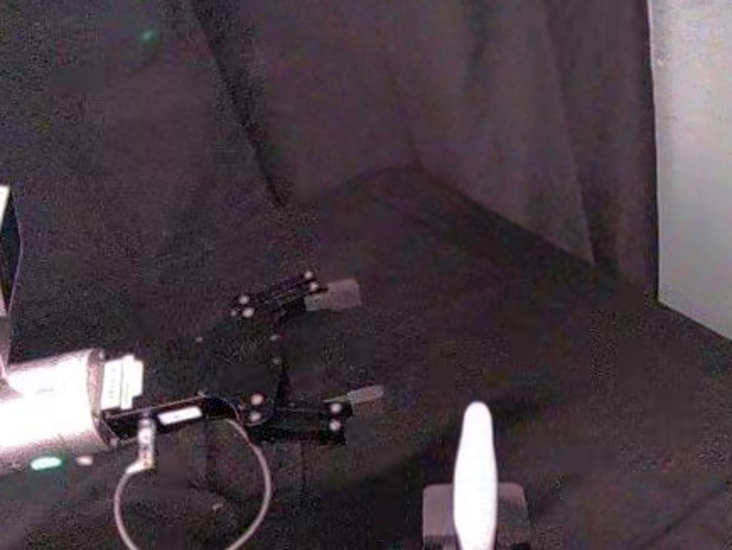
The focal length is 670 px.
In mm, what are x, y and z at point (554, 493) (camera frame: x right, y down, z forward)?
(115, 134, 401)

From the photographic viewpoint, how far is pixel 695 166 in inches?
31.57

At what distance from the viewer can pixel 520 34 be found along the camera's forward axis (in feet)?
2.60

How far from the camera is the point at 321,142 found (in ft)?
2.78

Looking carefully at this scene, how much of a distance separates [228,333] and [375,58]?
50.7 centimetres

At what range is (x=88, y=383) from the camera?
1.231ft

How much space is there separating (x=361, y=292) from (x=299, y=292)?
226 mm

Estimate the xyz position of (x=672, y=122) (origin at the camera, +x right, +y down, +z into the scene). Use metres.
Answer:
(0.389, -0.194, 0.806)

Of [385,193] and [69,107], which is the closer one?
[69,107]

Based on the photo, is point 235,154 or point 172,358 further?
point 235,154

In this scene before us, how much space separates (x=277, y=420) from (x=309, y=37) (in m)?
0.54

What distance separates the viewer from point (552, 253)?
2.009 feet

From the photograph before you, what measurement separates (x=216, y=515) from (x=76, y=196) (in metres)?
0.47

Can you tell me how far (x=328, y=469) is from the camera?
468 mm

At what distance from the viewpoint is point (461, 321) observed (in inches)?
22.24

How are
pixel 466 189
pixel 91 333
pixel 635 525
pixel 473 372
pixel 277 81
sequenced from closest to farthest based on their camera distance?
pixel 635 525, pixel 473 372, pixel 91 333, pixel 277 81, pixel 466 189

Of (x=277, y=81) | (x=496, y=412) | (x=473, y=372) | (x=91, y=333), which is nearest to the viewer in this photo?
(x=496, y=412)

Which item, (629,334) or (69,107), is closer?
(629,334)

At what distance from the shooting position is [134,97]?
2.461 feet

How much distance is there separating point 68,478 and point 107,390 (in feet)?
0.60

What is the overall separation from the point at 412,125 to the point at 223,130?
0.24 metres

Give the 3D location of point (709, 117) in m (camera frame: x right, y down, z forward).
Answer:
(0.409, -0.188, 0.750)

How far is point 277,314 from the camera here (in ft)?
1.36
